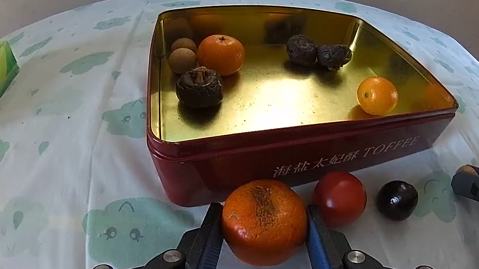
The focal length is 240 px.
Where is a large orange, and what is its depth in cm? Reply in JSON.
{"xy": [263, 214], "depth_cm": 10.2}
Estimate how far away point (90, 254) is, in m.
0.100
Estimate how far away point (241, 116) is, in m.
0.185
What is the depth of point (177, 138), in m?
0.161
